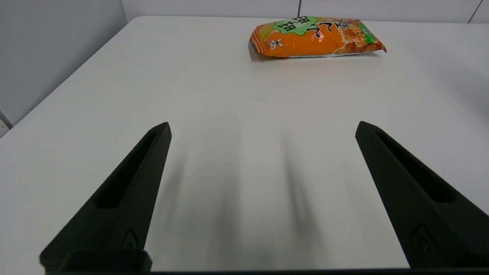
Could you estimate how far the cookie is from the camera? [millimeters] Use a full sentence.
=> Relative to the camera, the cookie sits at a depth of 394 mm.
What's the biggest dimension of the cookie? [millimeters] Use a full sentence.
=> Tip to tip, the cookie measures about 207 mm.
